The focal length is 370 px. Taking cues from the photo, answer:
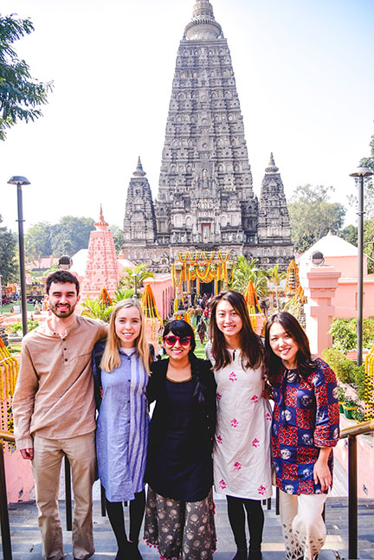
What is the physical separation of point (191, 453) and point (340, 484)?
3883 millimetres

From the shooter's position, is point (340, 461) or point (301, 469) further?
point (340, 461)

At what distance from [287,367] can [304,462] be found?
0.55 metres

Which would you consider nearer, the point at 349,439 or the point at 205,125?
the point at 349,439

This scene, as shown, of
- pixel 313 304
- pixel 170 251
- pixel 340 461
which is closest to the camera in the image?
pixel 340 461

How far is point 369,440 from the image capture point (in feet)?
15.6

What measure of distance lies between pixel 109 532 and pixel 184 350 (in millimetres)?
1569

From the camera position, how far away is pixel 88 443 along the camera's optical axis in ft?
8.04

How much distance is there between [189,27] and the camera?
33.7 meters

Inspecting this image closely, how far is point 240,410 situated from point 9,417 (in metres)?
2.93

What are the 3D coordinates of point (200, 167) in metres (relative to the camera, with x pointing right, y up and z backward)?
(1.14, 9.55, -31.64)

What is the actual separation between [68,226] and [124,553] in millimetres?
73659

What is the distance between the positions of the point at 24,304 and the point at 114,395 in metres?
4.26

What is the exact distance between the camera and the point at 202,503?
2256 mm

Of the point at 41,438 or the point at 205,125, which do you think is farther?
the point at 205,125

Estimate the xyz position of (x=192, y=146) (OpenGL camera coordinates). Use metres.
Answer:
(0.48, 11.49, -32.12)

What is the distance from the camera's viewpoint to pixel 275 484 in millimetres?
2346

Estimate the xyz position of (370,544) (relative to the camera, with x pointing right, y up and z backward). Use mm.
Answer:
(1202, -1739, -2447)

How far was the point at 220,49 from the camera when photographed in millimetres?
32688

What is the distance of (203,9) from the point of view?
1325 inches

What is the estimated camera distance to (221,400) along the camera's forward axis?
239cm

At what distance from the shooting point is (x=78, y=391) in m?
2.41

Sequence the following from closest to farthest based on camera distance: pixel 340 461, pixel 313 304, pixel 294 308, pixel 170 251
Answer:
pixel 340 461 → pixel 313 304 → pixel 294 308 → pixel 170 251
